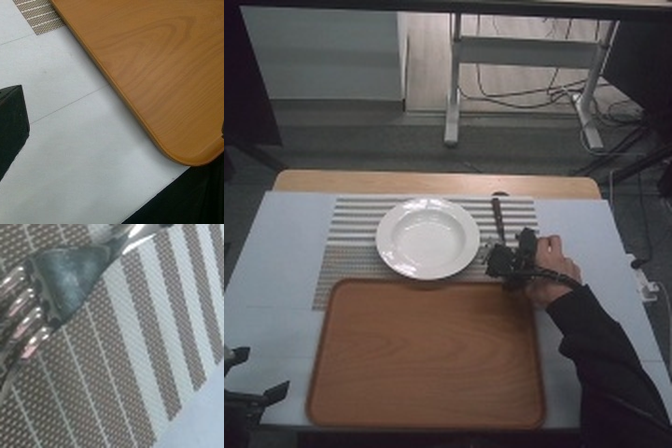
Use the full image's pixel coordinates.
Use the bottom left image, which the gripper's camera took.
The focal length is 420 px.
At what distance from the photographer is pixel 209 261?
0.191 metres

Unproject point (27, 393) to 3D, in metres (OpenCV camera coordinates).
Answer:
(-0.024, 0.016, 0.117)

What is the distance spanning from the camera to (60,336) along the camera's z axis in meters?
0.124

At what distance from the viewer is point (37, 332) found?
0.117 m

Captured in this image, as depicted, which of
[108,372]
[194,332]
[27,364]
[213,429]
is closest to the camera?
[27,364]

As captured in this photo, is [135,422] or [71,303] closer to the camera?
[71,303]

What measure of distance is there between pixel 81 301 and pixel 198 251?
0.077 metres

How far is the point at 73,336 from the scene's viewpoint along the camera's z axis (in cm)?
12.9

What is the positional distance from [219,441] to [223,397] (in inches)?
0.93

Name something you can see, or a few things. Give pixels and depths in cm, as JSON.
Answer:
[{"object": "fork", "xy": [83, 288], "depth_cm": 12.6}]

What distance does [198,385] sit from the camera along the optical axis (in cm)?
19.8

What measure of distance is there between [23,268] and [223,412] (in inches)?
5.88

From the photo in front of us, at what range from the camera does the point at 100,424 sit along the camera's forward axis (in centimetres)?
14.6

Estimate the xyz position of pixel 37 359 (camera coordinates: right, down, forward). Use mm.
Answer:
(-22, 7, 118)

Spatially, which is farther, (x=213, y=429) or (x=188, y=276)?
(x=213, y=429)

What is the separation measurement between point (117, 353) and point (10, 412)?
0.158 ft

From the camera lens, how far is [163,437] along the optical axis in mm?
180

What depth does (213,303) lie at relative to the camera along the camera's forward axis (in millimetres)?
200
